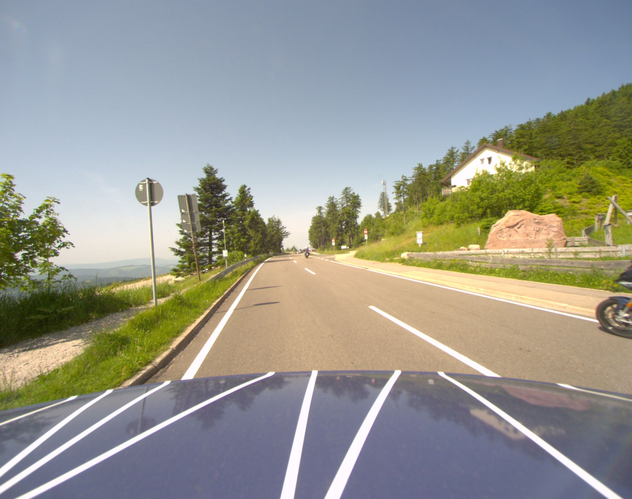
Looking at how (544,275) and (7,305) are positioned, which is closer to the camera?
(7,305)

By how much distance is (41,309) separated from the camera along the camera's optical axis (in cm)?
587

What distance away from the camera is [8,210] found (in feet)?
19.5

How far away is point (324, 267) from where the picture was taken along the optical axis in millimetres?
18651

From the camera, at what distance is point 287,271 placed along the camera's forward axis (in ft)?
57.4

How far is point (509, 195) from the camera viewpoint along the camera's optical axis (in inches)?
722

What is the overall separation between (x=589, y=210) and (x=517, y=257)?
19.1 metres

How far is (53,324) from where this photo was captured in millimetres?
5781

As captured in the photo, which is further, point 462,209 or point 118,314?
point 462,209

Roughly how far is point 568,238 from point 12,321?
2418cm

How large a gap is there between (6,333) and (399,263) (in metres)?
17.3

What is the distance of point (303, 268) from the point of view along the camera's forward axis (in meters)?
19.1

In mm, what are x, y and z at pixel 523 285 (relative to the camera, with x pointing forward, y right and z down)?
(7965, 6683, 1154)

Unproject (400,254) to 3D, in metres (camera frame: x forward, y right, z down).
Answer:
(19.27, 6.55, 0.38)

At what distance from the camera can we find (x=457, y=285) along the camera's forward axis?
28.3ft

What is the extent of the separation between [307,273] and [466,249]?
386 inches

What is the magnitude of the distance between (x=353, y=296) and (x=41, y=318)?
26.5ft

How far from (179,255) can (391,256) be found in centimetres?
2097

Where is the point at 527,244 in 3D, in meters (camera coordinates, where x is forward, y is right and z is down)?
(14.02, 11.99, -0.29)

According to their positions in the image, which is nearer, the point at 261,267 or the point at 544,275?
the point at 544,275

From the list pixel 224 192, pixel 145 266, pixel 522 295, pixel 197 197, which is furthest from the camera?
pixel 224 192

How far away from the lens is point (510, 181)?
18739 millimetres

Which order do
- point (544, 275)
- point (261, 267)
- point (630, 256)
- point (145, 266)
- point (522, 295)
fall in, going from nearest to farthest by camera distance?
point (145, 266) → point (522, 295) → point (544, 275) → point (630, 256) → point (261, 267)
